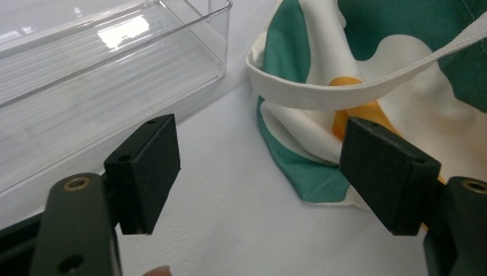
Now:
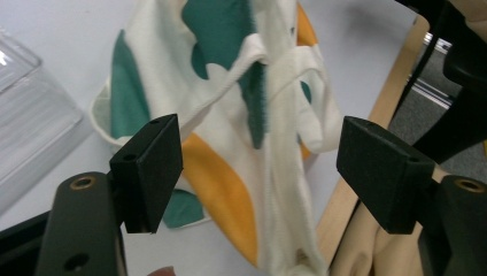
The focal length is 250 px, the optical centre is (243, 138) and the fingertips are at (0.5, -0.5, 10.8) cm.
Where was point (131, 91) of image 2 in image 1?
[287, 55]
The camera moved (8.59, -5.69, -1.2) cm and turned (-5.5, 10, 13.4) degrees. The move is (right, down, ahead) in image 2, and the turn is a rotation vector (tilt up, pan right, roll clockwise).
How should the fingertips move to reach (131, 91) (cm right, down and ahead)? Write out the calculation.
Same point in image 1: (287, 55)
Lens distortion: small
With the camera's turn undone = (287, 55) rotated by (5.5, -10, -13.4) degrees = (220, 25)
Shift in x = 220 − 131 = 89 px
Pixels from centre = 220 − 243 = -23 px
Depth = (focal length × move right − pixels from centre × move ahead) / shift = (250 × 8.59 − (-23) × (-1.2)) / 89 = (2147.5 − 27.6) / 89 = 2119.9 / 89 = 23.8 cm
Right of the camera = (x − centre x) × depth / focal length = (131 − 243) × 23.8 / 250 = -10.7 cm
Down from the camera = (y − centre y) × depth / focal length = (91 − 138) × 23.8 / 250 = -4.5 cm
Offset = (right, down, depth) − fingertips = (-10.7, -4.5, 23.8) − (0.5, -0.5, 10.8) = (-11.2, -4.0, 13.0) cm
Would the fingertips close on that exact spot? no
